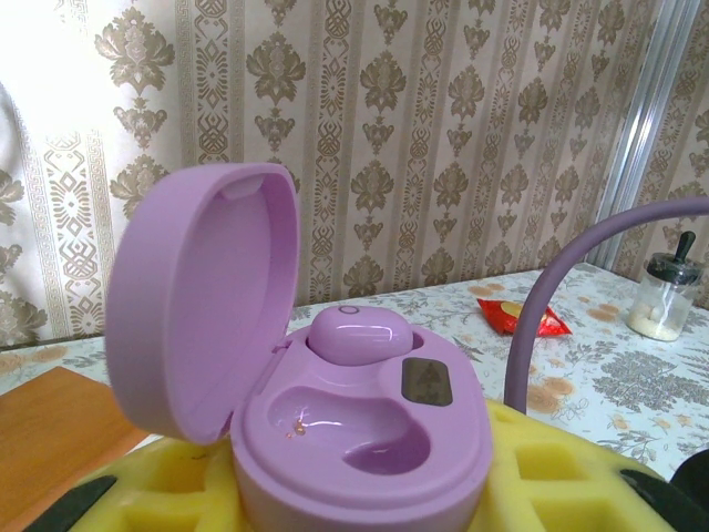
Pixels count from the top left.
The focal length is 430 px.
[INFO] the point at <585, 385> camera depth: 47.7 cm
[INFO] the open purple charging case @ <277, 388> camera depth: 7.0 cm
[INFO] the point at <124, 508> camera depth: 5.6 cm
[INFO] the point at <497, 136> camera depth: 67.7 cm
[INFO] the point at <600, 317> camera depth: 64.8 cm
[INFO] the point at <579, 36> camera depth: 68.2 cm
